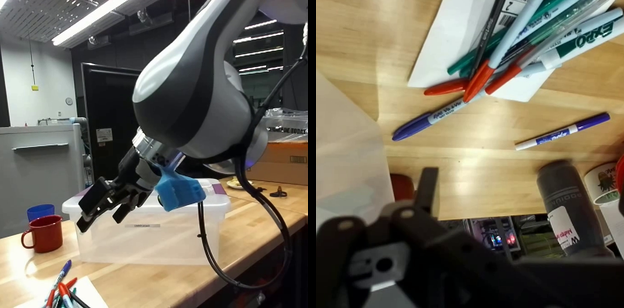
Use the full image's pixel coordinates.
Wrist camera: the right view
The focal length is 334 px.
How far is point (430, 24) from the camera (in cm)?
27.6
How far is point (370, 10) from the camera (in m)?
0.252
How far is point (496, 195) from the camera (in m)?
0.680
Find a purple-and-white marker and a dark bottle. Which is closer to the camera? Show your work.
Purple-and-white marker: at (563, 131), depth: about 48.3 cm
Dark bottle: at (565, 203), depth: about 54.8 cm
Comparison: 48.3 < 54.8
Closer: purple-and-white marker
